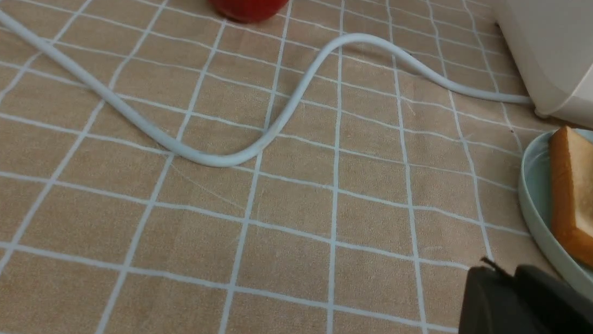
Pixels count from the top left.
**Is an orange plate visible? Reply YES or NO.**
NO

